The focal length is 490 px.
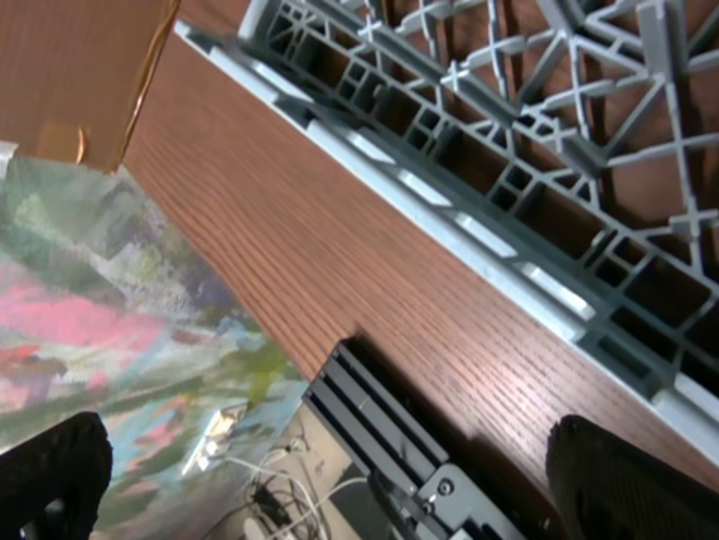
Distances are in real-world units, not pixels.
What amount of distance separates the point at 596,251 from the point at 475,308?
8.0 cm

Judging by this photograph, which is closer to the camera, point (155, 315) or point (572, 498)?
point (572, 498)

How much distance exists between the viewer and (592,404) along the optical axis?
0.902ft

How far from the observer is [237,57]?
0.29 m

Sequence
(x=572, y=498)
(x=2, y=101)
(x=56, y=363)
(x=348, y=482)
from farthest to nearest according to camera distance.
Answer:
(x=348, y=482) → (x=56, y=363) → (x=2, y=101) → (x=572, y=498)

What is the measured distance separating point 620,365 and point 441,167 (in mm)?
157

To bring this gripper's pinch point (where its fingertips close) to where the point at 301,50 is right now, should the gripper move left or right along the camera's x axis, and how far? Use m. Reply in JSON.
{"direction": "left", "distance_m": 0.035}

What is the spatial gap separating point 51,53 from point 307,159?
27.1 cm

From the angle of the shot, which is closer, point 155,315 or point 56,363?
point 56,363

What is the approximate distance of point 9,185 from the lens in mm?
477

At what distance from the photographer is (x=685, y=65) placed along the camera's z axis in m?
0.23

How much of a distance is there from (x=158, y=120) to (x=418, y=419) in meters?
0.40

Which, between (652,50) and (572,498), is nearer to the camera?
(572,498)

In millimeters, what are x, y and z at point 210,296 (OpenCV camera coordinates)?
(-258, 45, 823)

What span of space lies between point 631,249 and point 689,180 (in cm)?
3.9

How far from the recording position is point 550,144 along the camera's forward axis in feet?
0.86

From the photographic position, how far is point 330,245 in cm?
37.2

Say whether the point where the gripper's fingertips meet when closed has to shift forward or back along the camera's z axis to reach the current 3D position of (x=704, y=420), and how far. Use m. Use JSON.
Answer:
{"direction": "forward", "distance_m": 0.071}

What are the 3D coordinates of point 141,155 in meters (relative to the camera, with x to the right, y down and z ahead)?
(-0.237, -0.124, 0.510)

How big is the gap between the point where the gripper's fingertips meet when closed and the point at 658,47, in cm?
20.3

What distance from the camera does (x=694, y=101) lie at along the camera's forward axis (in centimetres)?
23.9

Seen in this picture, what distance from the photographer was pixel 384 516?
30.2 centimetres

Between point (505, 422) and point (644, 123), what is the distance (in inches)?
7.06

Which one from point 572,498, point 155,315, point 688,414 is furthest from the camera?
point 155,315

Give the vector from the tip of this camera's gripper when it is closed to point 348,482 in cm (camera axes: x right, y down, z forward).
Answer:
(-2.8, 60.0, 135.6)

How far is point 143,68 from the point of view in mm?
492

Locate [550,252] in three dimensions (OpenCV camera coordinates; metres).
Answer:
(0.098, -0.009, 0.260)
